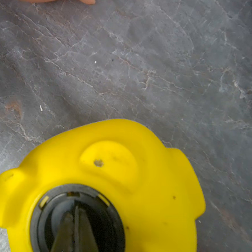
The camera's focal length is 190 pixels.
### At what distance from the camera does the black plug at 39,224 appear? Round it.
3in.

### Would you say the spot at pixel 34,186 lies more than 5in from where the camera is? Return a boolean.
False

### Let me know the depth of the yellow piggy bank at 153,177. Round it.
4in.

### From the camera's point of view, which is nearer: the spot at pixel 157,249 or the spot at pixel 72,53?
The spot at pixel 157,249.

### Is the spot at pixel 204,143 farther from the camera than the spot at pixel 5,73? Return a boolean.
True

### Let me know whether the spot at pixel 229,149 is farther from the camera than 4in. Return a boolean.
True

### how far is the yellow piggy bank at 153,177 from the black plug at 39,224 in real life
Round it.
2in.

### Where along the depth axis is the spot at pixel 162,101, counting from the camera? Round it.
9in.

